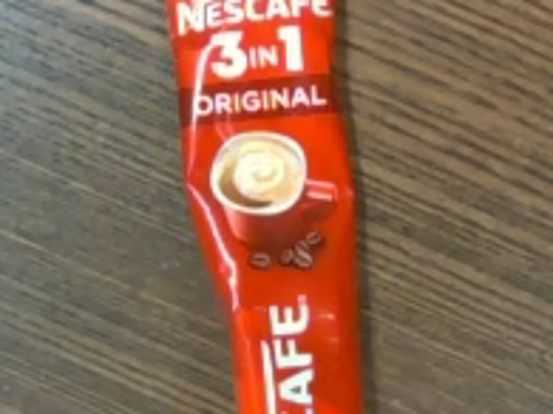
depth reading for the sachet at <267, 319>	171 mm
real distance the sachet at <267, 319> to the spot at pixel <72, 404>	47 mm
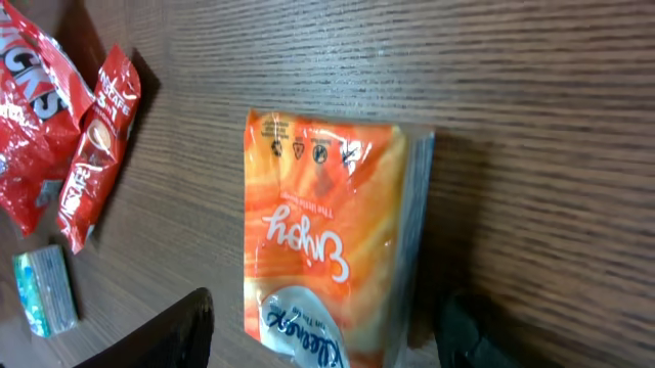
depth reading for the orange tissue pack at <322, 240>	75 mm
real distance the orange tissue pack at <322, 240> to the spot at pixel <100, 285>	249 mm
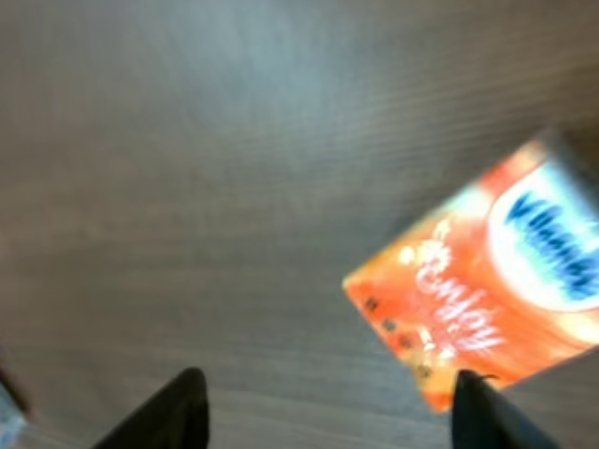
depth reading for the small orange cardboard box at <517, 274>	133 mm
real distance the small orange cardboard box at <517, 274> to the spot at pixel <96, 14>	199 mm
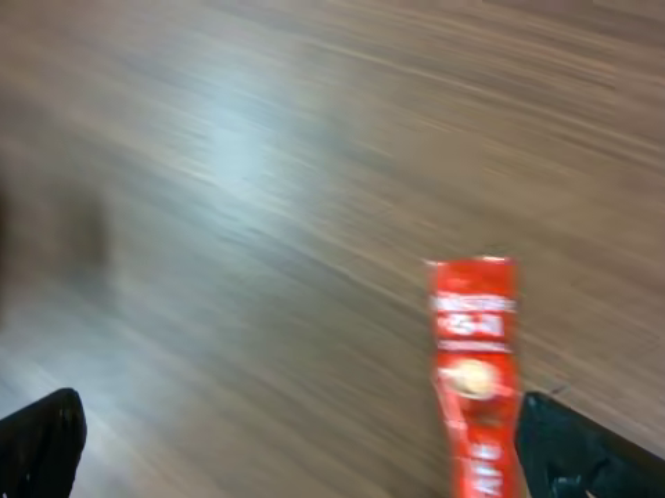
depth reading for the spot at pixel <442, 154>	220 mm
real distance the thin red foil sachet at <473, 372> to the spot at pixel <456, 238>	60 mm
